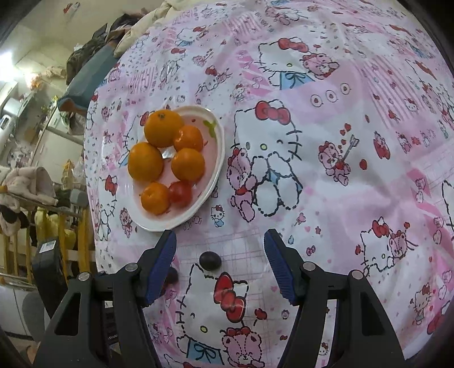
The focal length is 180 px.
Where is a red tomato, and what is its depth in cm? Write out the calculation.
Location: (180, 194)
Opposite edges: (180, 181), (180, 207)
Span in pixels = 207 − 181 = 26 px
Physical span ≈ 3.2 cm
Distance = focal length × physical span ÷ span in pixels = 180 × 3.2 ÷ 26 = 22.2 cm
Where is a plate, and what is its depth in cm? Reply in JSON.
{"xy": [199, 117], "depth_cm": 24.2}
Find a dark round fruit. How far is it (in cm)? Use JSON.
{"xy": [210, 261], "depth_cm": 17.9}
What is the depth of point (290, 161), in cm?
17.1
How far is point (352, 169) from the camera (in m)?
0.137
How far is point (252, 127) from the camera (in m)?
0.190
